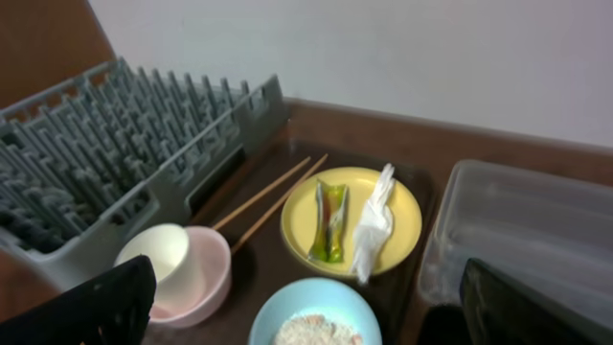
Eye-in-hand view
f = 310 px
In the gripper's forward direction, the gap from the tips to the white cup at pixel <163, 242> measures 8.2 in.
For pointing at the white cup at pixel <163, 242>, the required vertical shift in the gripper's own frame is down.
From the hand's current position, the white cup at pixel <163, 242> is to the left.
